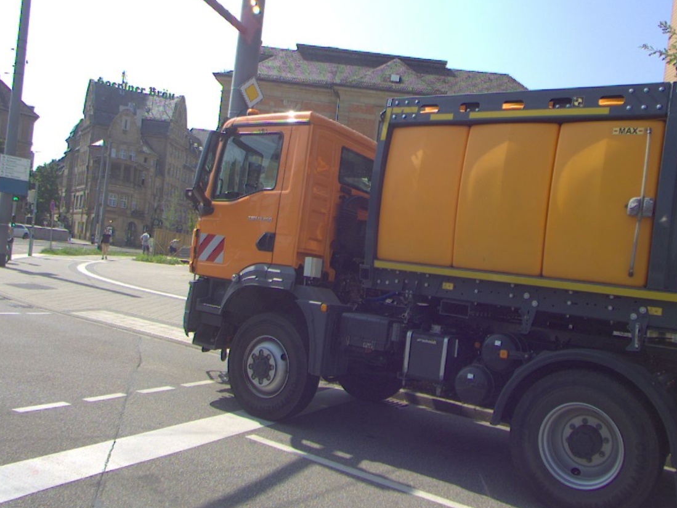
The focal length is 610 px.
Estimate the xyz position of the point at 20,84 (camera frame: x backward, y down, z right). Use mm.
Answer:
(-21910, -5677, -11086)

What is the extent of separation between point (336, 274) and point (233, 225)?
1202mm

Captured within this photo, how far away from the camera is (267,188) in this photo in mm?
6254

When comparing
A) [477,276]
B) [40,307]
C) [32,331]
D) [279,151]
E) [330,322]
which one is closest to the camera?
[477,276]

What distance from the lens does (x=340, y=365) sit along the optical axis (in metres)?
5.69

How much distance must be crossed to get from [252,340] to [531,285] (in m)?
2.91

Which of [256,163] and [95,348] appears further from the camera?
[95,348]

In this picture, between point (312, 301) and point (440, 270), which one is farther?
point (312, 301)

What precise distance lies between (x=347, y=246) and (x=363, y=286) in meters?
0.66

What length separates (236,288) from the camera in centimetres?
624

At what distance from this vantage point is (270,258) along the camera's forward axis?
6106 mm

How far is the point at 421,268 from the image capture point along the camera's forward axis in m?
5.09

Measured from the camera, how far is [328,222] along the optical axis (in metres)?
6.24

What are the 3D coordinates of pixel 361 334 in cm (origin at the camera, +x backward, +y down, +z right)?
(-543, 69, 22)

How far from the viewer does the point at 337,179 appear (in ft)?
20.8

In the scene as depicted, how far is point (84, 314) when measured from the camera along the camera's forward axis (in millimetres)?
12840

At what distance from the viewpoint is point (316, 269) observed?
5849 mm

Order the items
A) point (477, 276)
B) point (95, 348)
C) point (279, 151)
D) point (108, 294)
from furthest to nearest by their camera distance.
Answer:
point (108, 294) → point (95, 348) → point (279, 151) → point (477, 276)

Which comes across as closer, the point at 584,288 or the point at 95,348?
the point at 584,288

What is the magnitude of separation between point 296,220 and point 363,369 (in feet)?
5.60

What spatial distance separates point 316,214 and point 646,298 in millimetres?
3155

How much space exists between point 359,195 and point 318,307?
160 centimetres

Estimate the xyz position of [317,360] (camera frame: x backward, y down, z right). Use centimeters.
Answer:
(-548, 93, -18)
